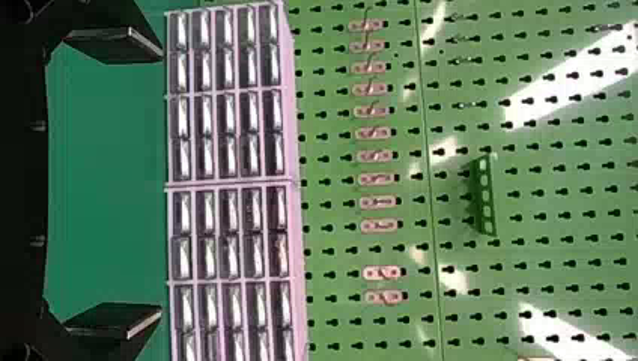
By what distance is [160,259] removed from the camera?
543mm

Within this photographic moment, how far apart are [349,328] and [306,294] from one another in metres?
0.116

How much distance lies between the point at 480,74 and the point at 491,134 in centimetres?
13.5

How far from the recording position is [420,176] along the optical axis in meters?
0.706

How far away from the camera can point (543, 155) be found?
68.3 centimetres

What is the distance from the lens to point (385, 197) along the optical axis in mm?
697

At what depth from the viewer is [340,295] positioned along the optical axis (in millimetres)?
687

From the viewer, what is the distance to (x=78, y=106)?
1.266ft

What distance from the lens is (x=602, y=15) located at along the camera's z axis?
0.697m

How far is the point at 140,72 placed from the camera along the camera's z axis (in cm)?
51.5

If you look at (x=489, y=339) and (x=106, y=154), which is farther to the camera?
(x=489, y=339)

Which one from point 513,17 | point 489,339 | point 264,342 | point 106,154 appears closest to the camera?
point 106,154

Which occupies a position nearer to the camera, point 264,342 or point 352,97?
point 264,342

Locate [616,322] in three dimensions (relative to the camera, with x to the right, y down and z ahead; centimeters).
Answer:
(59.6, 28.1, 64.9)

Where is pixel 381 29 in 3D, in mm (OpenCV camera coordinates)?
(137, -347, 728)

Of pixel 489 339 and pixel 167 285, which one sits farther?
pixel 489 339

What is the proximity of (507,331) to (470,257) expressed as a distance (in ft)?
0.544

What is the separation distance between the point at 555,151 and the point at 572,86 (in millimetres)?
147

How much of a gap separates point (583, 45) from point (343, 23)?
1.709ft

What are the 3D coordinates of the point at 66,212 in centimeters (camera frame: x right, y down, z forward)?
(-28.2, 3.3, 35.8)

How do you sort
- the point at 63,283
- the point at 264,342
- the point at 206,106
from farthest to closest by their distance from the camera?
the point at 206,106, the point at 264,342, the point at 63,283

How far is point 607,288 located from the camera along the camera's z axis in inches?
25.78

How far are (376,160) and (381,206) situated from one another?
0.333ft
